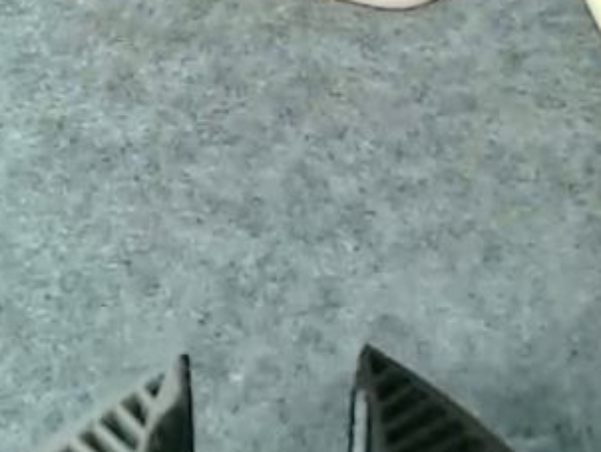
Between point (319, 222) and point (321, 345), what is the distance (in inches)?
1.18

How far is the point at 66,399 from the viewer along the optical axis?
0.197 metres

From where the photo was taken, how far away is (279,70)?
22.8 cm

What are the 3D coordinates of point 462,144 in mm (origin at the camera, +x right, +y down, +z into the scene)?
(39, -20, 215)

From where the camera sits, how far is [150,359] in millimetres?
199

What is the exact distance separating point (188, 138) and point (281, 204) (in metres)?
0.030

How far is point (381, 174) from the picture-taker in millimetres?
214

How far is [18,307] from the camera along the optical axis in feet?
0.677

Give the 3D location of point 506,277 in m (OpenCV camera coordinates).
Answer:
(0.046, 0.012, 0.201)

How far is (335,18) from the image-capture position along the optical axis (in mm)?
234

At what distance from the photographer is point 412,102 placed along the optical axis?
22.1 centimetres

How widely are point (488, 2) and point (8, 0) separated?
0.128m

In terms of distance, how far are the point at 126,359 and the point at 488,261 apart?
0.276ft

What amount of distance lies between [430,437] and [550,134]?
0.404 feet

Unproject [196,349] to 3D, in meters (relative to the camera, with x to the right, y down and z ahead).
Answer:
(-0.023, 0.027, 0.199)

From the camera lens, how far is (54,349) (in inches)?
7.95

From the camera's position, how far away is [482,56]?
0.225 m

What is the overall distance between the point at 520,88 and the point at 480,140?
18 mm
